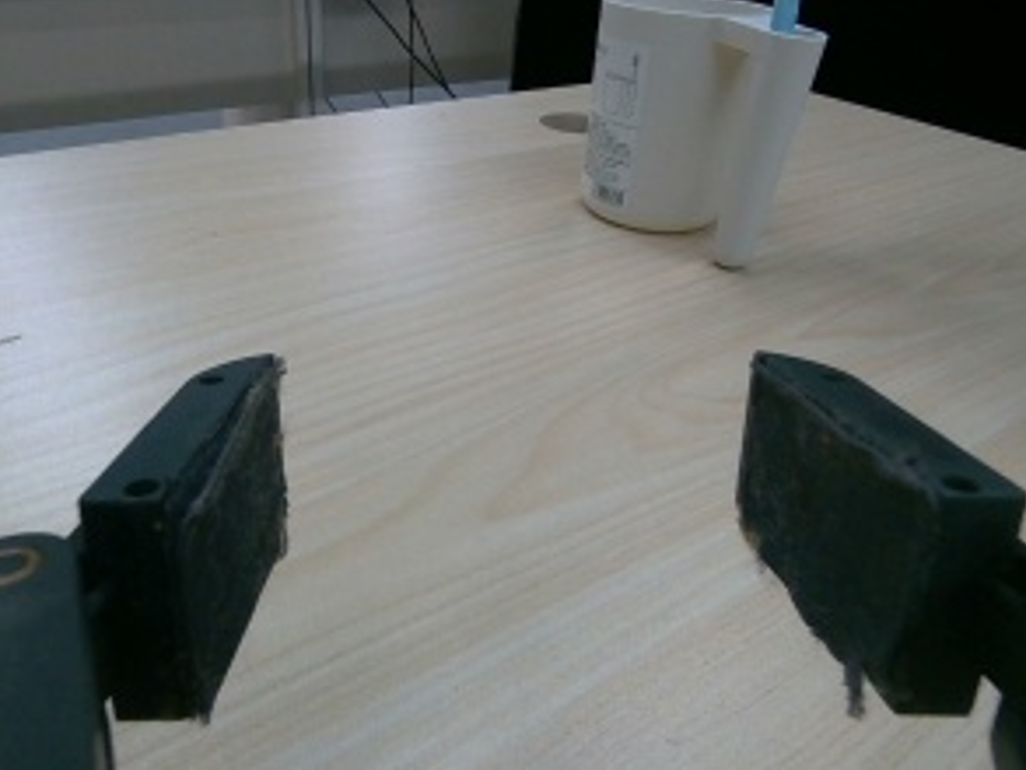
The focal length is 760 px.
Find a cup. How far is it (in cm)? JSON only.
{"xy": [705, 78], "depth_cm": 31.5}
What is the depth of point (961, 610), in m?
0.068
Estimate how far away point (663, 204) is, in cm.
35.0
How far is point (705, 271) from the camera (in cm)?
33.0
